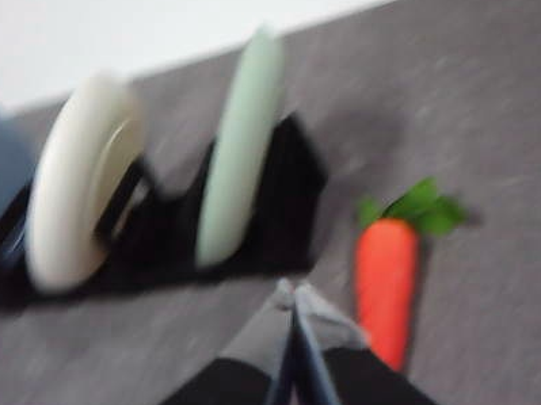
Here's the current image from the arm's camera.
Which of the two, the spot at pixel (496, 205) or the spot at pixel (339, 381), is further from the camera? I'd go with the spot at pixel (496, 205).
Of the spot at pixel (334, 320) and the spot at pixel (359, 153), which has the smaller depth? The spot at pixel (334, 320), I think.
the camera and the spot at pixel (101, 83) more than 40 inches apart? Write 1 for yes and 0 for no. 0
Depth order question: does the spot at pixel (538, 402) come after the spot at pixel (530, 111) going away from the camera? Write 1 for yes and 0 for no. 0
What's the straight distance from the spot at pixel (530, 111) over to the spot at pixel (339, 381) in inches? Roughly 18.6 inches.
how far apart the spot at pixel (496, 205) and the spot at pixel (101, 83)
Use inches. I get 12.4 inches.
